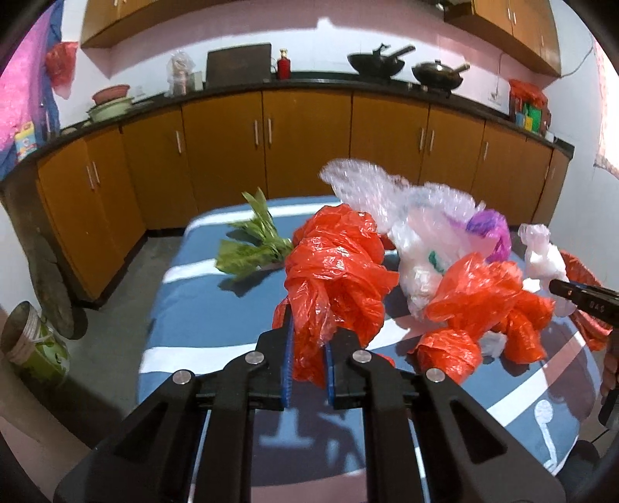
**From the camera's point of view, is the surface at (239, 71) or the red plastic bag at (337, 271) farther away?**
That would be the surface at (239, 71).

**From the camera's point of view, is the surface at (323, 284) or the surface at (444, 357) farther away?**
That would be the surface at (444, 357).

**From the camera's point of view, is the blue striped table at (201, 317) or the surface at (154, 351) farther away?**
That would be the blue striped table at (201, 317).

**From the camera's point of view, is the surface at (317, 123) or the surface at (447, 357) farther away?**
That would be the surface at (317, 123).

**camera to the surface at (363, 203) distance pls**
0.238 metres.

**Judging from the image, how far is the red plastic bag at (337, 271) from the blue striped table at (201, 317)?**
Roughly 0.182 metres.

